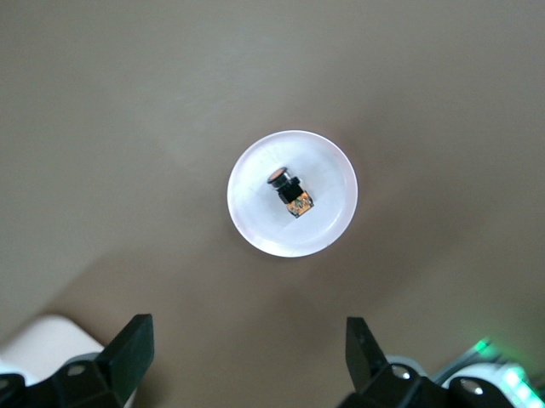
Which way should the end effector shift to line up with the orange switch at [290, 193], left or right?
Right.

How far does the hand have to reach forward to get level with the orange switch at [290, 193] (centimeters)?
About 30 cm.

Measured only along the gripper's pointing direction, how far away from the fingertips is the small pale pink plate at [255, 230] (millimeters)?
About 329 mm.

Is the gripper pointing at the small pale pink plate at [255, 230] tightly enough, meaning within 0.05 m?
Yes.

